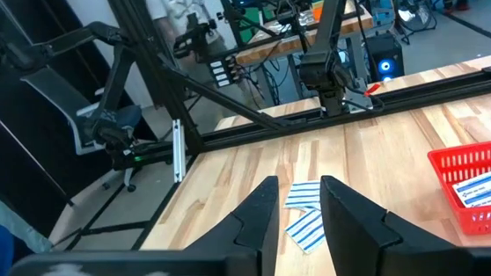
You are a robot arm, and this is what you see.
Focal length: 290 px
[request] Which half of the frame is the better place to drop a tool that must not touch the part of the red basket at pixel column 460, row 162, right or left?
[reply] left
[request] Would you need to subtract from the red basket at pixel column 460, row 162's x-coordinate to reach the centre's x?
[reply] yes
